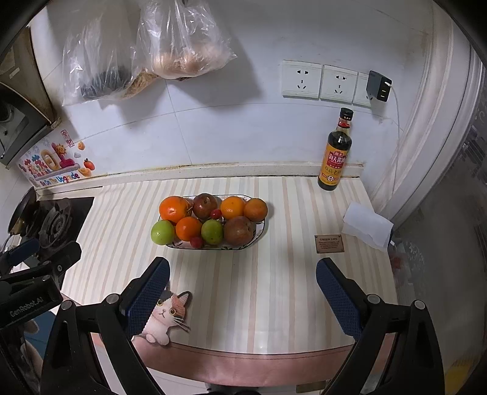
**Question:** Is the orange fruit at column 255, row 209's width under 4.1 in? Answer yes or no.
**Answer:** Yes

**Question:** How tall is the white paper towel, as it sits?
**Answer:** 1.1 in

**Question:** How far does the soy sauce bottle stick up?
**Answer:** 9.2 in

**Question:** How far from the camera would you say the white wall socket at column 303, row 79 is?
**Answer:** 12.7 in

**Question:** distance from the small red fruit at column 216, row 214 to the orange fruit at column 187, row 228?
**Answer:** 2.9 in

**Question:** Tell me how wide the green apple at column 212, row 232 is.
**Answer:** 1.9 in

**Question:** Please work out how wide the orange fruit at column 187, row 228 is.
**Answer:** 2.3 in

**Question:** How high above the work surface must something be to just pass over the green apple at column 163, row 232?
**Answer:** 2.9 in

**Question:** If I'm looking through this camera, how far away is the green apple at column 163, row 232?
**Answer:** 15.3 in

